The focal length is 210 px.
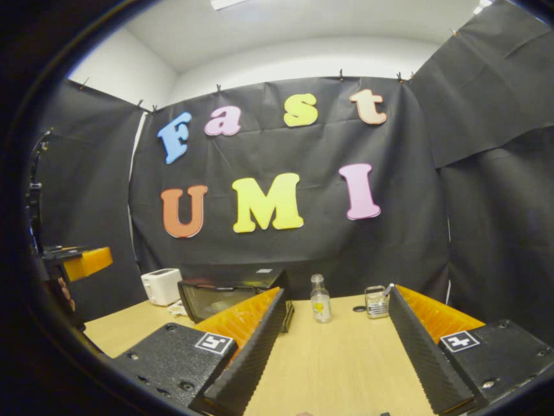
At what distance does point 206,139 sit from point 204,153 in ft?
0.330

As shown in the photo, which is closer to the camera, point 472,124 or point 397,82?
point 472,124

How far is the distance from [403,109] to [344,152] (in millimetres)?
497

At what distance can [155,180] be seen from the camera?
1.111 meters

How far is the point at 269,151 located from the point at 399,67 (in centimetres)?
117.4

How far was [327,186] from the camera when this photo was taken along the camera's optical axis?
3.249 feet

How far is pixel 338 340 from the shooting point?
470 mm

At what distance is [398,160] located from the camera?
0.916m

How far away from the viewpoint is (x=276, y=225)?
1019 millimetres

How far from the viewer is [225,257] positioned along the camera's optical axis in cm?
104.3

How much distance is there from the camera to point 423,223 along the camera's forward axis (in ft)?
2.756

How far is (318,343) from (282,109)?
4.072 feet

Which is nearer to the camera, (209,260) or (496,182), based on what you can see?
(496,182)

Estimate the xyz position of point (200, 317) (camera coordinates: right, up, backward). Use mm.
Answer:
(-302, -421, -618)

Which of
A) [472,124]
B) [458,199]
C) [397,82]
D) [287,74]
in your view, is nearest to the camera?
[472,124]

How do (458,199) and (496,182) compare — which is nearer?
(496,182)

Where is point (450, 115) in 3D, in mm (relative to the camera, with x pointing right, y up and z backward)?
(757, 504, -628)

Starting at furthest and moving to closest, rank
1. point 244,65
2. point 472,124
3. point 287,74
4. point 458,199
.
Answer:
point 244,65, point 287,74, point 458,199, point 472,124

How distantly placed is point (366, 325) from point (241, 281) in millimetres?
425

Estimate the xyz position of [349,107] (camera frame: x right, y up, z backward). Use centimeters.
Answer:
(37.1, 65.2, -101.3)

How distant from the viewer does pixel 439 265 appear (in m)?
0.790

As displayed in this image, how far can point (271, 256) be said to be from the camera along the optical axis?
3.286ft

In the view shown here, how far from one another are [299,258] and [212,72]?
69.31 inches
